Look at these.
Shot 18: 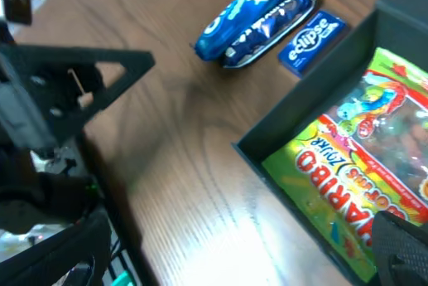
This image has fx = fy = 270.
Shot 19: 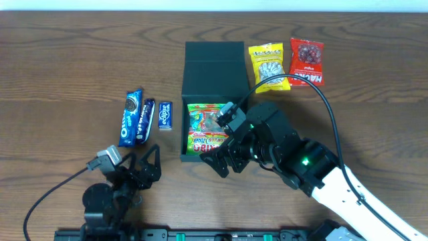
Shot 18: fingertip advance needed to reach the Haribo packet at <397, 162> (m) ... 0.139
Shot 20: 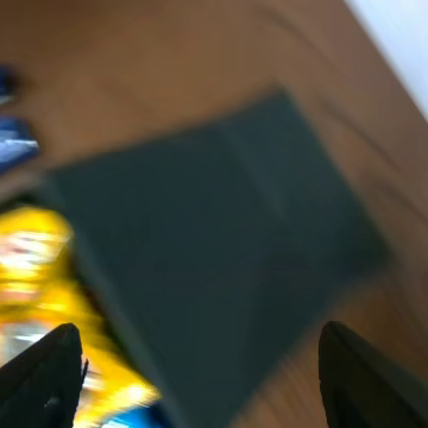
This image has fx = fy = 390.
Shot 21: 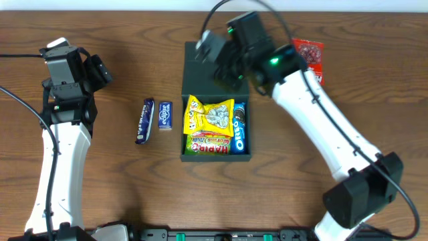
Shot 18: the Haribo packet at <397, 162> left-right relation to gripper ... right
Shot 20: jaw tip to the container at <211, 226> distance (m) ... 0.203
